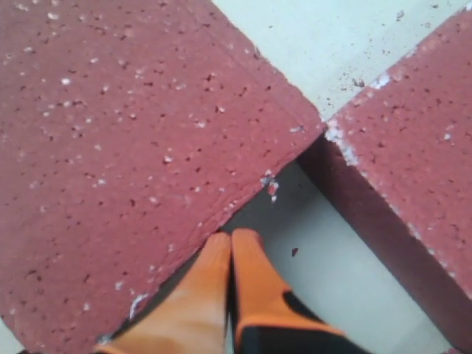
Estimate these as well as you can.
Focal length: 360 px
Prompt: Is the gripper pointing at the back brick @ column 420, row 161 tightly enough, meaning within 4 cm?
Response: No.

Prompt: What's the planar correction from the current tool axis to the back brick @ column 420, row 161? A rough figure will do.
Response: 6 cm right / 3 cm up.

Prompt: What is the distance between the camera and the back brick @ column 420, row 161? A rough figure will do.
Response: 12 cm.

